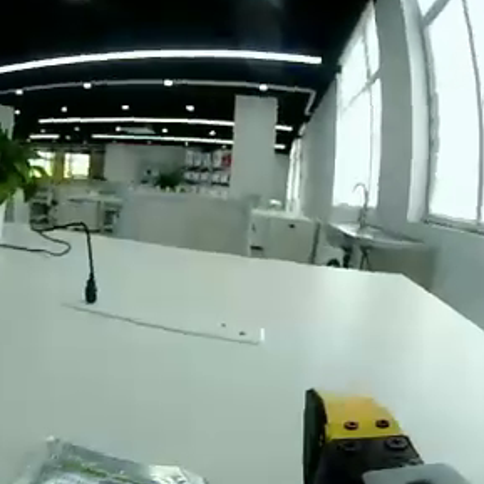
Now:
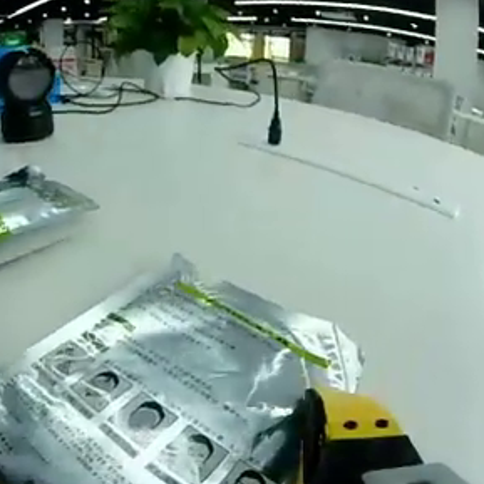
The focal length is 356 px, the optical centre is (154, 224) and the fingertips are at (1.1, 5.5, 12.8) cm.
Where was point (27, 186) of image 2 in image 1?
out of view
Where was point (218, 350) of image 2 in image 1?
out of view
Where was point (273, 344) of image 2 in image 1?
out of view
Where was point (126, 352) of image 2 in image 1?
out of view
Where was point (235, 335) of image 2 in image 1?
out of view
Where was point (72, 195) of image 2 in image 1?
out of view
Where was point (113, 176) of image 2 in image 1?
out of view
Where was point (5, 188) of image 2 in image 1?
out of view
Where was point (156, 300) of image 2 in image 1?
[51, 478]
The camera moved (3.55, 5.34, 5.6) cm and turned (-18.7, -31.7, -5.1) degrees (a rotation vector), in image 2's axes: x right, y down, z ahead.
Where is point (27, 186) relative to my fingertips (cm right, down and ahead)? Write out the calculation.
Match in image 1: out of view, so can't triangulate
Estimated depth: about 27.2 cm
Right of the camera: about -10.2 cm
Down from the camera: about -3.0 cm
Offset = (right, down, depth) - fingertips = (-10.2, -3.0, 27.2) - (1.1, 5.5, 12.8) = (-11.3, -8.5, 14.4) cm
Is that point where the fingertips would close? no
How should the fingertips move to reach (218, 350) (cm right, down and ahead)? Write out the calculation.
Match in image 1: out of view, so can't triangulate
Estimated depth: about 13.6 cm
Right of the camera: about 2.6 cm
Down from the camera: about 5.1 cm
Offset = (right, down, depth) - fingertips = (2.6, 5.1, 13.6) - (1.1, 5.5, 12.8) = (1.5, -0.4, 0.8) cm
Is that point where the fingertips would close? maybe
